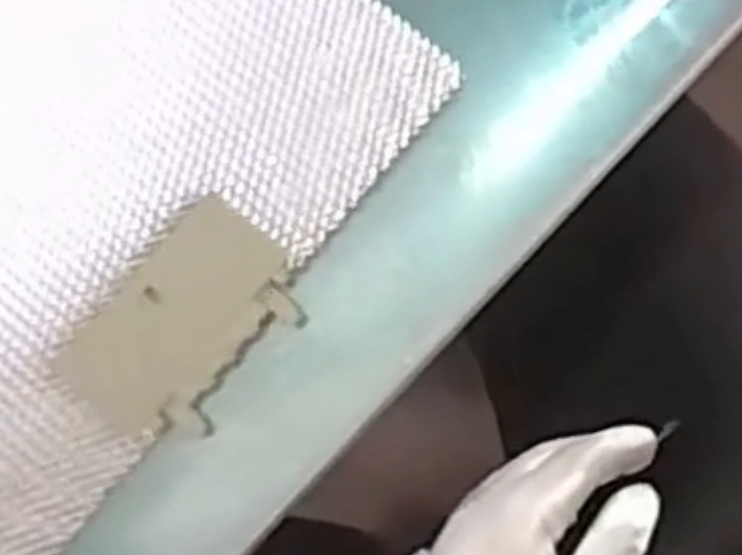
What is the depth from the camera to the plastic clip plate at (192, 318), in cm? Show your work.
Opposite edges: (264, 232), (100, 422)
Real size parallel to the image plane: about 9.3 cm
Size in the image = sqrt((264 - 100)^2 + (422 - 232)^2) = 251 px
Focal length: about 1250 px
Distance = focal length * real size / size in the image = 1250 * 9.3 / 251 = 46.3 cm
